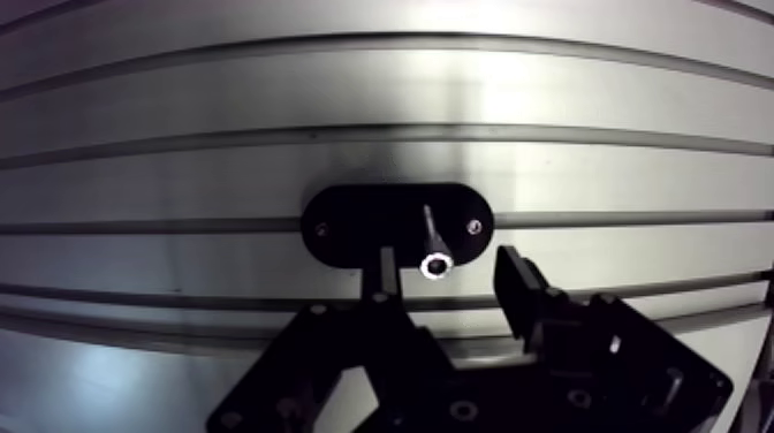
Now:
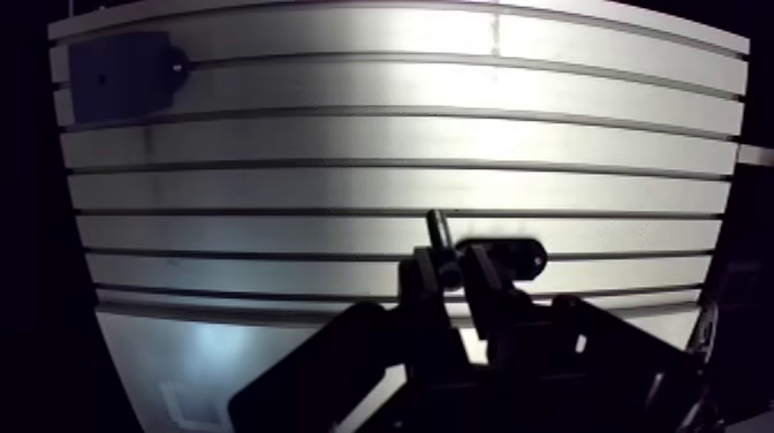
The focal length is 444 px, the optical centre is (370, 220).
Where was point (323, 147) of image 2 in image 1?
[108, 52]
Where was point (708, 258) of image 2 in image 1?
[772, 228]
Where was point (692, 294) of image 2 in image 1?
[757, 290]
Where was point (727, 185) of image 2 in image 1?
out of view
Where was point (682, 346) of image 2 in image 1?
[745, 375]
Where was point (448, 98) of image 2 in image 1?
out of view
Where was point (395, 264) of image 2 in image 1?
[217, 238]
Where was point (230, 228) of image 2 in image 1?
[19, 189]
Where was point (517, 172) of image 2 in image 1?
[413, 55]
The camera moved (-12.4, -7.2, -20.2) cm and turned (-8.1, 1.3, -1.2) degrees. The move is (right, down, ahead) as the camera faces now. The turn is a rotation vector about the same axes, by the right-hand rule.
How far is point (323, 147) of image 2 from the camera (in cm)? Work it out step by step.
Same point in image 1: (108, 52)
Lens distortion: too large to triangulate
Depth ≈ 41.0 cm
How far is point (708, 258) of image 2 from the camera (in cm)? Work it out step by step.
Same point in image 1: (772, 228)
Lens distortion: too large to triangulate
Depth ≈ 44.7 cm
